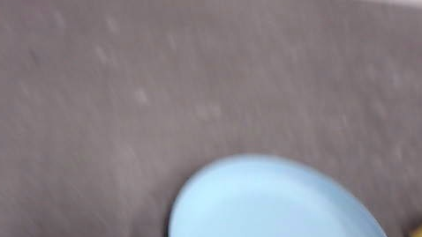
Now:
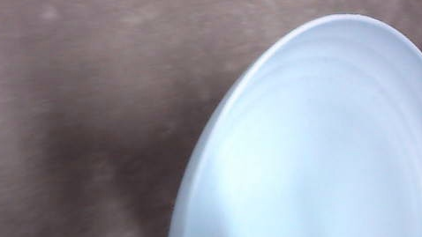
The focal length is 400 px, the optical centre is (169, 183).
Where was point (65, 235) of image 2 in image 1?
out of view
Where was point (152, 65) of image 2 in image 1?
[211, 136]
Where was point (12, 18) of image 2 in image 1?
[107, 84]
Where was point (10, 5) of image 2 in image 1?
[106, 76]
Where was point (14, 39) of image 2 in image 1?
[106, 98]
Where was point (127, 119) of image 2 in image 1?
[188, 169]
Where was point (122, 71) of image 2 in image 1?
[187, 135]
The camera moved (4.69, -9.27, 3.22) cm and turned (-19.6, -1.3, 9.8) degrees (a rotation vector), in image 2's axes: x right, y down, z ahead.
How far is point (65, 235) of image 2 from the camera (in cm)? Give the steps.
Match in image 1: out of view, so can't triangulate
Estimated depth ≈ 29.1 cm
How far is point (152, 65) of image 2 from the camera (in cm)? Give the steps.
Match in image 1: (211, 136)
Lens distortion: small
Without the rotation = (211, 136) rotated by (19.6, 1.3, -9.8) degrees = (203, -23)
Parallax in y = -23 - 65 = -88 px
Pixels from centre = -23 - 183 = -206 px
Depth = (focal length × move down - pixels from centre × move ahead) / parallax = (400 × (-9.27) - (-206) × 3.22) / (-88) = (-3708 - (-663.32)) / (-88) = -3044.68 / (-88) = 34.6 cm
